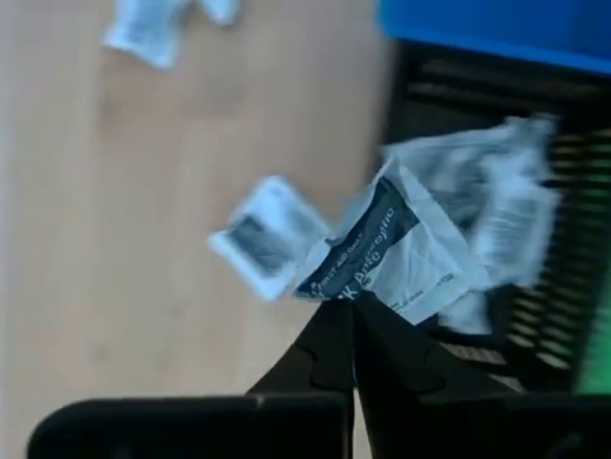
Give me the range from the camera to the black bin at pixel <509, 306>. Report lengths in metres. It's about 0.228 meters away.
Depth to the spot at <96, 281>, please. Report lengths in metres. Around 0.238 meters.
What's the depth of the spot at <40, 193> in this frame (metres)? It's roughly 0.234 meters from the lens.
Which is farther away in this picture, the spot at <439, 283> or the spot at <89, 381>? Probably the spot at <89, 381>.
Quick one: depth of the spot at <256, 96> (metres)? About 0.224 meters from the camera.
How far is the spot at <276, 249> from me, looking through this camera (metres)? 0.230 meters from the camera.
